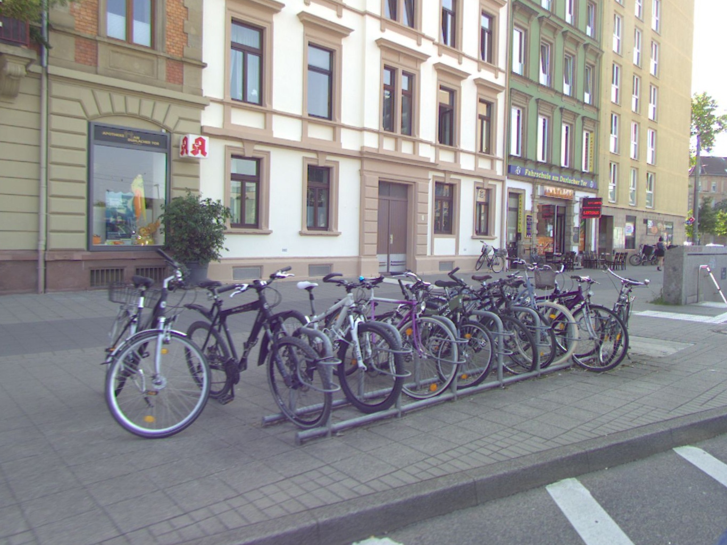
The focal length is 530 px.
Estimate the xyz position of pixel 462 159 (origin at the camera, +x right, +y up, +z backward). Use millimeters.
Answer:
(3848, 4245, -20630)

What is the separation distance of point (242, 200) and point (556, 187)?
54.9 feet

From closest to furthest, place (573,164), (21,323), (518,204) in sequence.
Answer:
(21,323)
(518,204)
(573,164)

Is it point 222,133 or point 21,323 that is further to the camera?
point 222,133

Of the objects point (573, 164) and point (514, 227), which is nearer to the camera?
point (514, 227)

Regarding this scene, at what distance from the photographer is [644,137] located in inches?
1298

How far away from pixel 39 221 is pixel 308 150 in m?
7.44

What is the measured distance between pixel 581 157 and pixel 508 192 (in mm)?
7217

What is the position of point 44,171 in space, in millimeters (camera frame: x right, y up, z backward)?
(-6615, 2008, -10506)

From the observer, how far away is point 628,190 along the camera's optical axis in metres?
31.6

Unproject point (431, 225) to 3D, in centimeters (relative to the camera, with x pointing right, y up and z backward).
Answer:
(246, 168, -1955)

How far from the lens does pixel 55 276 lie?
35.4 ft

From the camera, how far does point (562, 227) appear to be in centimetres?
2769

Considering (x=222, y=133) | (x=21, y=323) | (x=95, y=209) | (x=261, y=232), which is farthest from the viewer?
(x=261, y=232)

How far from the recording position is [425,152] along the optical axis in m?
18.9

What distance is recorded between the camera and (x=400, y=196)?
730 inches

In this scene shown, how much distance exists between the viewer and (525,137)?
78.3 feet

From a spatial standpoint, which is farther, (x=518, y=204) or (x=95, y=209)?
(x=518, y=204)

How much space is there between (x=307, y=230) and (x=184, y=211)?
424 cm

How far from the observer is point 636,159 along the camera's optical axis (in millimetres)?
32245

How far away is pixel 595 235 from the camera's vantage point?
2924 centimetres

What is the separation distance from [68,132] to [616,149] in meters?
28.7

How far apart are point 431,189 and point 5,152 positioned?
529 inches
